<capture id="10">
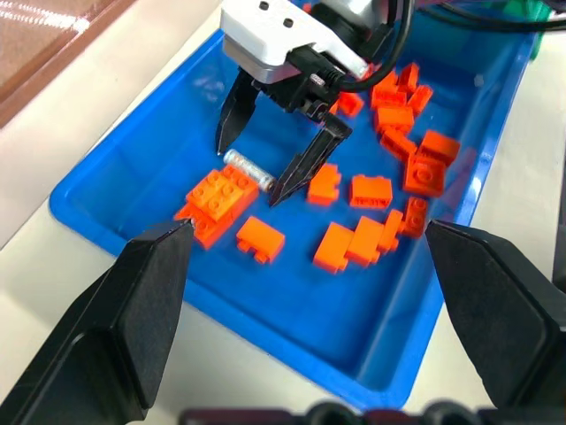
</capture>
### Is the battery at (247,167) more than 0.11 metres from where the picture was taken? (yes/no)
yes

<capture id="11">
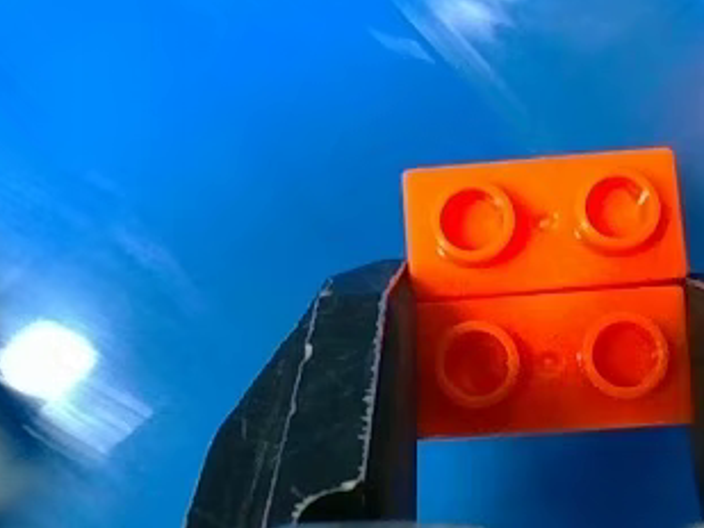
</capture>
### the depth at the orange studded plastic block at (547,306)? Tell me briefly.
Maybe 0.101 metres.

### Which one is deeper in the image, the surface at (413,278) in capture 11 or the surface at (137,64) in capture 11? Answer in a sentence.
The surface at (137,64) in capture 11 is deeper.

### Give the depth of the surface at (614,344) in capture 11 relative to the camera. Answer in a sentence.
It's roughly 0.099 metres from the lens.

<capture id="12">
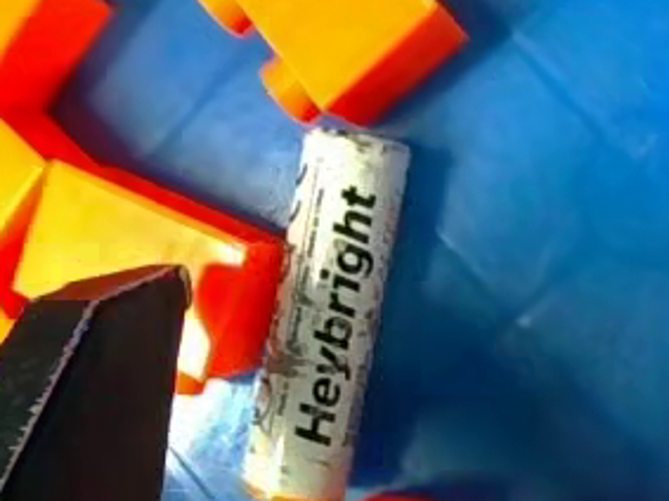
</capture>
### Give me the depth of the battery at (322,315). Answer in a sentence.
It's about 0.113 metres away.

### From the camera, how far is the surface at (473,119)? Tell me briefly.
Roughly 0.115 metres.

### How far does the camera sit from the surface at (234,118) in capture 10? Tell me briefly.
Maybe 0.272 metres.

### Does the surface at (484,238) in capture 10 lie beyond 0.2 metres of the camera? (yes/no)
no

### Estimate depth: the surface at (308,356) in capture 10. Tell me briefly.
0.169 metres from the camera.

